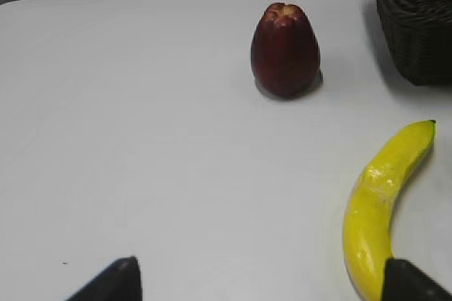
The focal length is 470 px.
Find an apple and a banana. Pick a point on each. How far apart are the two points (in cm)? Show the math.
Apple: at (286, 48), depth ≈ 43.3 cm
Banana: at (382, 204), depth ≈ 35.2 cm
Difference in the image plane ≈ 15.2 cm
Depth difference = 43.3 − 35.2 = 8.1 cm
Distance = √(difference in the image plane² + depth difference²) = √(15.2² + 8.1²) = 17.2 cm
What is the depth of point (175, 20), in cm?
57.3
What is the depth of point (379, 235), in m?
0.335
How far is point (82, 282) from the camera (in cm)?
36.4
